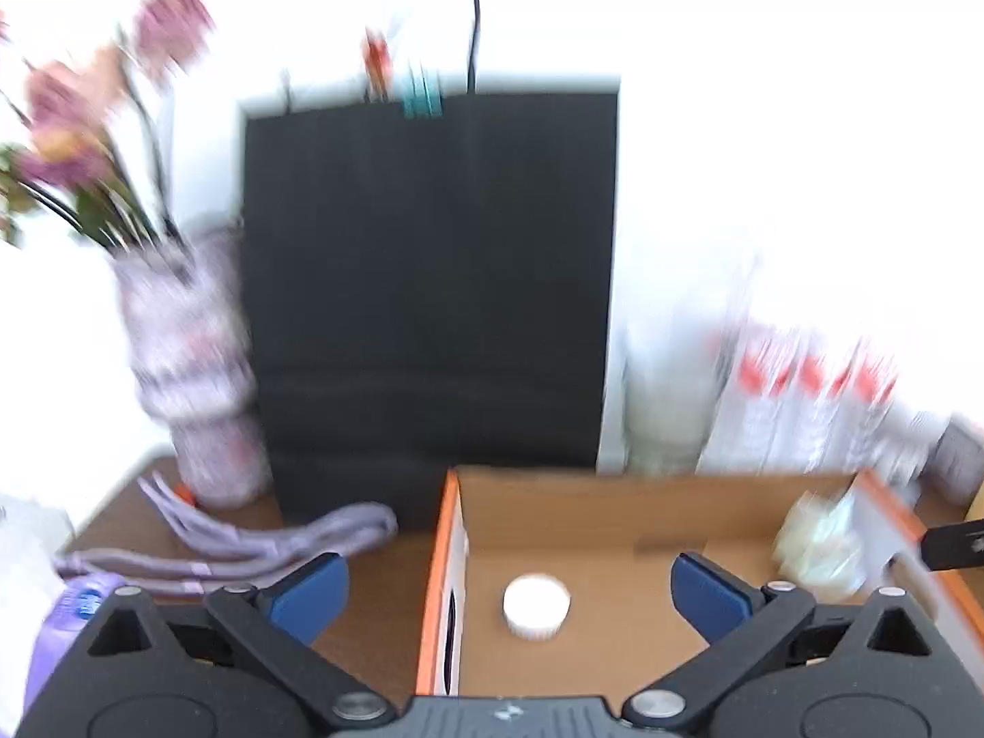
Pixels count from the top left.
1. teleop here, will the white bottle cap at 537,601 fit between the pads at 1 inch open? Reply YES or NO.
NO
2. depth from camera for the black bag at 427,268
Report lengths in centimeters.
The camera is 31.2 centimeters from the black bag at 427,268.
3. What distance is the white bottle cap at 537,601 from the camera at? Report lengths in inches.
12.4 inches, roughly.
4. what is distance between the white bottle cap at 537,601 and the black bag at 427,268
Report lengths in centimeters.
That's roughly 22.4 centimeters.
